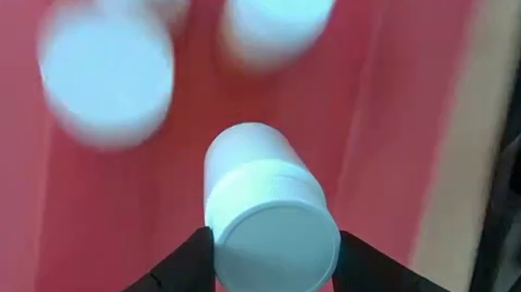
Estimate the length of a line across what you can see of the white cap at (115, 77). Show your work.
Real span ≈ 4.6 cm
Edge pixels: (42, 77), (173, 77)
Apparent span = 173 − 42 = 131 px
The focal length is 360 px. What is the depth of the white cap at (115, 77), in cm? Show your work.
Distance = focal length × real span / apparent span = 360 × 4.6 / 131 = 12.6 cm
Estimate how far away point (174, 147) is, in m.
0.204
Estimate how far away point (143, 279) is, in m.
0.073
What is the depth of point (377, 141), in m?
0.226
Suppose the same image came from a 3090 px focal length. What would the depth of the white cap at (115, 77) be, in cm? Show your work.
Distance = focal length × real span / apparent span = 3090 × 4.6 / 131 = 108.5 cm
